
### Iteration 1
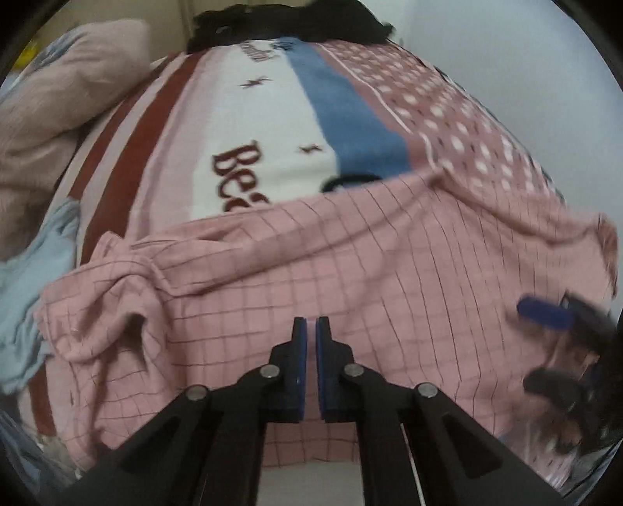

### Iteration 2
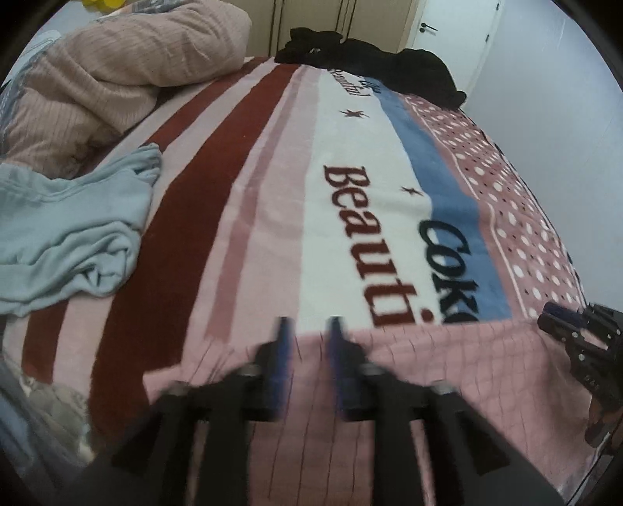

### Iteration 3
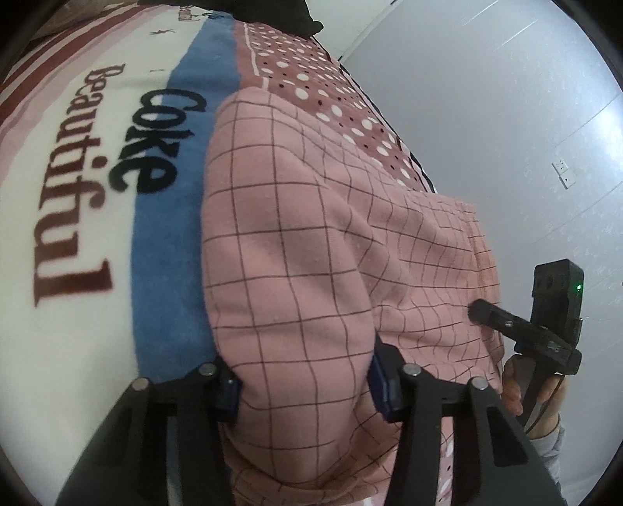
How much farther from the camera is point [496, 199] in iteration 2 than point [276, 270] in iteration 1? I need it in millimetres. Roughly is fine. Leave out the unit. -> 125
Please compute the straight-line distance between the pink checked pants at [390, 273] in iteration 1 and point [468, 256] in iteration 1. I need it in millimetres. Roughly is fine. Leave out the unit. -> 79
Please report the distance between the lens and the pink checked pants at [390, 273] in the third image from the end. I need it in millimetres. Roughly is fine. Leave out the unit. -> 165
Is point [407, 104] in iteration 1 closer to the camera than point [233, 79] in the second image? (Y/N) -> Y.
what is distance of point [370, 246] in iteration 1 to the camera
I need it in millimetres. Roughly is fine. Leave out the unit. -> 171
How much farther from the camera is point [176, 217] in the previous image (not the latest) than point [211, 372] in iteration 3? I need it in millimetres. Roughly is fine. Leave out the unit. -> 122
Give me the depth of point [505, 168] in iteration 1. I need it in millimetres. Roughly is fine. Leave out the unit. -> 231
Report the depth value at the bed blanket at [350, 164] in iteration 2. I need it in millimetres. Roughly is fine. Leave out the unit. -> 272
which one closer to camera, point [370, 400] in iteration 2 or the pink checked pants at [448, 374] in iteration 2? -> point [370, 400] in iteration 2
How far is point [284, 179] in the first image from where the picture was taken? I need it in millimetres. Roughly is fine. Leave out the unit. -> 209
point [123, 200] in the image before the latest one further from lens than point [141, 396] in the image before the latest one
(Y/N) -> Y.
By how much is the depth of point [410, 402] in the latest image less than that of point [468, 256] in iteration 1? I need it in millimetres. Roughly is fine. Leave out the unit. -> 106
